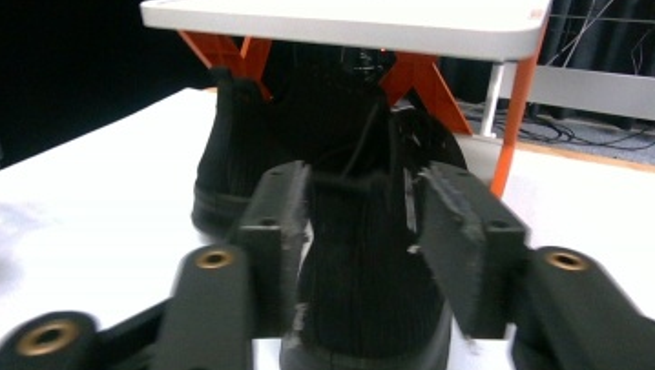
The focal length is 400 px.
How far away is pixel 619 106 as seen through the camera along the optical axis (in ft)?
4.933

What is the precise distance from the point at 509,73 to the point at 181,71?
51.43 inches

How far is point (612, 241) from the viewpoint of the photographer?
311mm

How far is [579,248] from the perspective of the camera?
0.997 feet

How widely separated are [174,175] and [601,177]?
43.0cm

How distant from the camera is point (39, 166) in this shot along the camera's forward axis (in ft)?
1.397

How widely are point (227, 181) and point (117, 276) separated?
0.109 m

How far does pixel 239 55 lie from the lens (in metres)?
0.353

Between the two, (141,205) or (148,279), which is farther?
(141,205)

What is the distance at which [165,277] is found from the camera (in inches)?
11.12

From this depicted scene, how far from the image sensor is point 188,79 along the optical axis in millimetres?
1515

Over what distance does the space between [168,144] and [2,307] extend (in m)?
0.246

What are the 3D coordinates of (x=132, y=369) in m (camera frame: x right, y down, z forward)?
(-0.030, 0.028, 0.061)

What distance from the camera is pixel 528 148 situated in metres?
0.448

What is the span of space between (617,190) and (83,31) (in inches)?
52.45

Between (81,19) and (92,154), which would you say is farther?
(81,19)

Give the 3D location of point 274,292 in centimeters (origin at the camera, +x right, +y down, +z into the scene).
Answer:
(-1.0, 2.1, 7.9)

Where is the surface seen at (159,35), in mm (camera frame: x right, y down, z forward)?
(-582, -520, 1358)

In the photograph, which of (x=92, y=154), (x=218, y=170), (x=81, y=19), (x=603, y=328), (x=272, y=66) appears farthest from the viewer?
(x=81, y=19)

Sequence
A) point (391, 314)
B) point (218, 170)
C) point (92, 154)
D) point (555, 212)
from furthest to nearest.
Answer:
point (92, 154)
point (555, 212)
point (218, 170)
point (391, 314)

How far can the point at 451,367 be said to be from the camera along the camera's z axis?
223 millimetres

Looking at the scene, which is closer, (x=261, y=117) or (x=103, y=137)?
(x=261, y=117)

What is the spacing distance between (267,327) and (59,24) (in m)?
1.335
